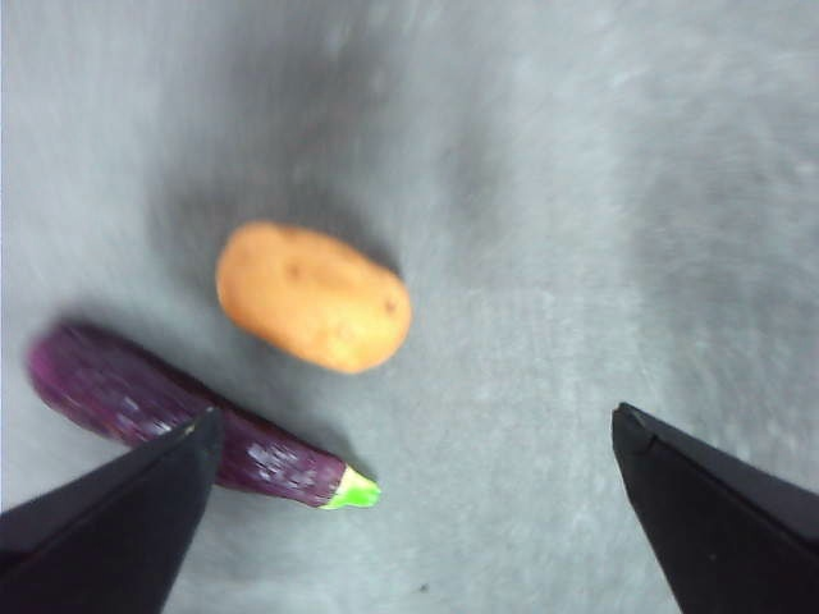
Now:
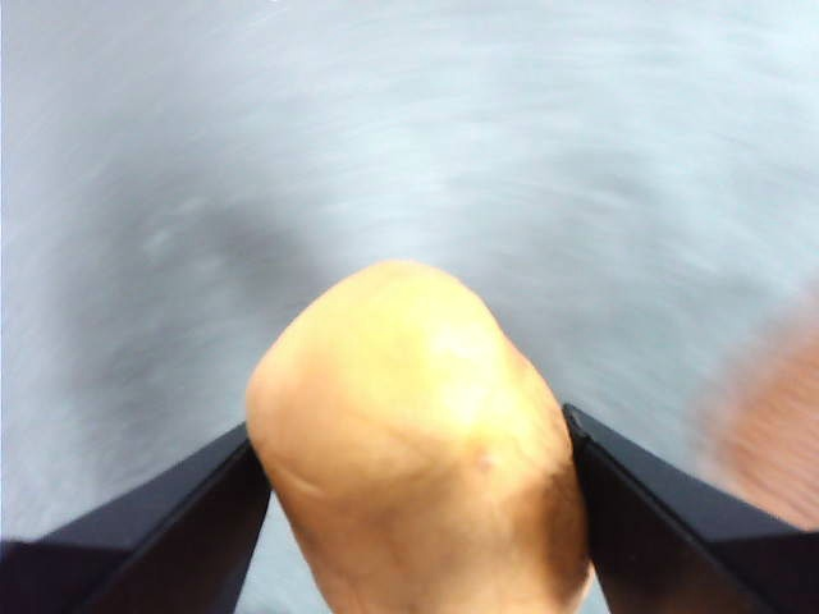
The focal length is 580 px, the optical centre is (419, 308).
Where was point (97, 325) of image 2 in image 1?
[263, 99]
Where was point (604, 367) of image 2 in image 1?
[729, 336]
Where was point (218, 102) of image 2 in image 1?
out of view
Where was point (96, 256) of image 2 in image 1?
[281, 30]
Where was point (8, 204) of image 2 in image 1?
out of view
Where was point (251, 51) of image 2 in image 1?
out of view
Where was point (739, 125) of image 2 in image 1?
out of view
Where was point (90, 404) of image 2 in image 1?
[234, 171]
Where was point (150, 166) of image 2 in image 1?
out of view
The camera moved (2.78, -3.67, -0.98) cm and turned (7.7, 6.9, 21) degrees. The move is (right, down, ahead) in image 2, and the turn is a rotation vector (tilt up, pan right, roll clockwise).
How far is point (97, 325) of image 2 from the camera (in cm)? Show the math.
Same point in image 1: (263, 99)
Lens distortion: small
With the camera's turn undone = (263, 99) rotated by (-7.7, -6.9, -21) degrees = (140, 257)
Parallax in y = 257 - 325 = -68 px
Pixels from centre = 257 - 308 = -51 px
Depth = (focal length × move down - pixels from centre × move ahead) / parallax = (580 × (-3.67) - (-51) × (-0.98)) / (-68) = (-2128.6 - 49.98) / (-68) = -2178.58 / (-68) = 32.0 cm
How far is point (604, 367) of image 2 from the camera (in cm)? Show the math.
Same point in image 1: (729, 336)
Lens distortion: small
With the camera's turn undone = (729, 336) rotated by (-7.7, -6.9, -21) degrees = (650, 314)
Parallax in y = 314 - 367 = -53 px
Pixels from centre = 314 - 308 = 6 px
Depth = (focal length × move down - pixels from centre × move ahead) / parallax = (580 × (-3.67) - 6 × (-0.98)) / (-53) = (-2128.6 - (-5.88)) / (-53) = -2122.72 / (-53) = 40.1 cm
